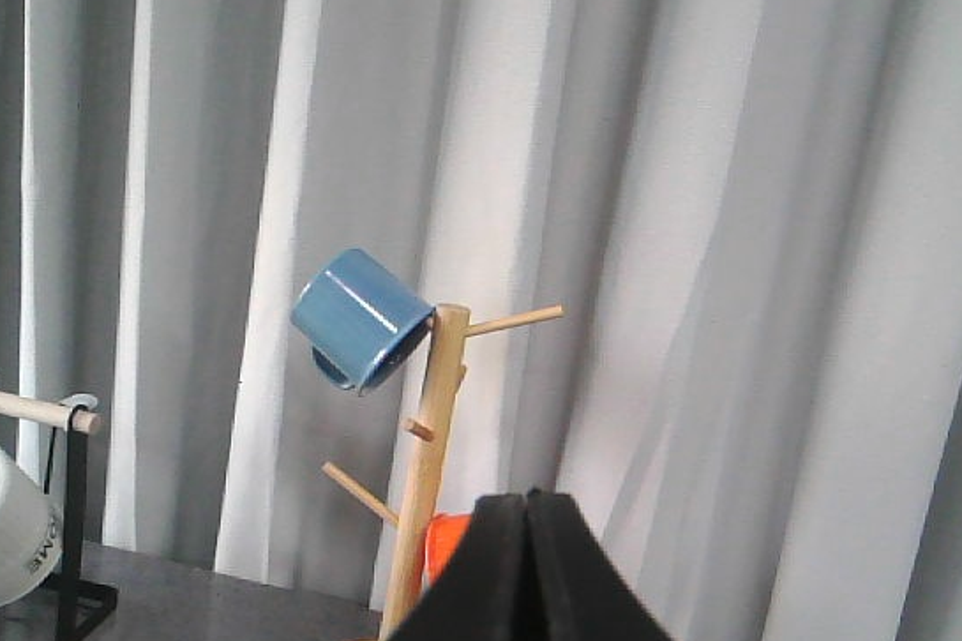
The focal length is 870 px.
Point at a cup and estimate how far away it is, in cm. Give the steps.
Position in the image: (360, 318)
Endpoints: (307, 283), (403, 361)
Apparent size = sqrt((403 - 307)^2 + (361 - 283)^2) = 124 px
Physical size ≈ 7.7 cm
Distance from the camera = focal length * physical size / apparent size = 870 * 7.7 / 124 = 54.0 cm
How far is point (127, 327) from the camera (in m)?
0.692
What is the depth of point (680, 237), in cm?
60.9
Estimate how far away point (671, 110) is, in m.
0.598
